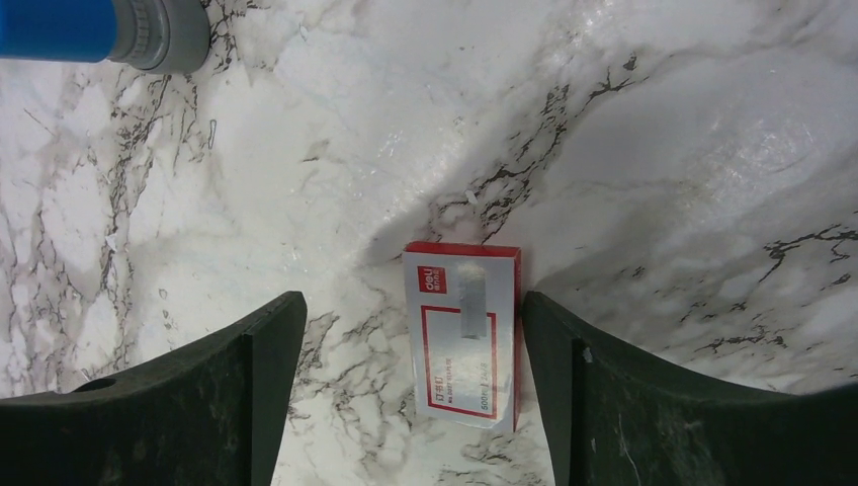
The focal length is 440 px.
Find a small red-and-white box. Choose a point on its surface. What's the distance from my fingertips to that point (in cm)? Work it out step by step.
Where the fingertips would meet: pixel (416, 301), depth ≈ 14.9 cm
Small red-and-white box: pixel (462, 277), depth ≈ 14.6 cm
Ahead = object depth - fingertip depth = 14.6 - 14.9 = -0.3 cm
Right of the fingertips ≈ 1.6 cm
Down from the fingertips ≈ -0.8 cm
Total distance = √(ahead² + right² + down²) = √((-0.3)² + 1.6² + (-0.8)²) = 1.8 cm
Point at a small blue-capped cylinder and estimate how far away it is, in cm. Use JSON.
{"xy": [52, 29], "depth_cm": 11.8}
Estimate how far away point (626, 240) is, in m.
0.13
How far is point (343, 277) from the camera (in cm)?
17.6
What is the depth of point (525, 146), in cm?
13.6
